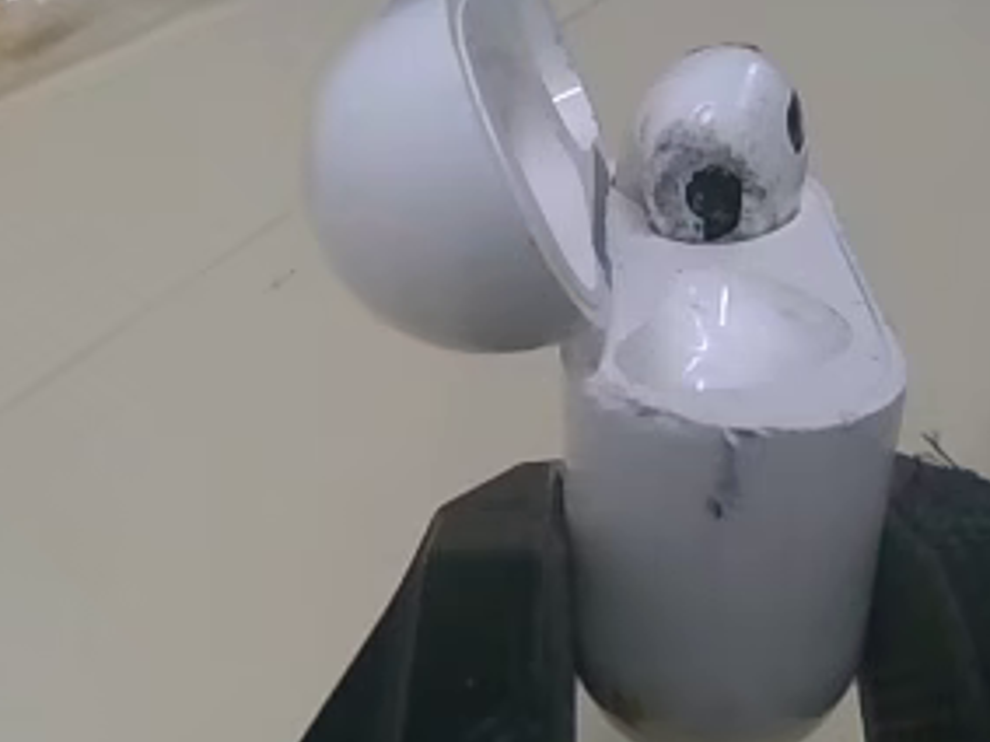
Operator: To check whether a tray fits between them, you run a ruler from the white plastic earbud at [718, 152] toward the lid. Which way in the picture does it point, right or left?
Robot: Left
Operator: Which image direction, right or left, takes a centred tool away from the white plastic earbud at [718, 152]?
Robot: Left
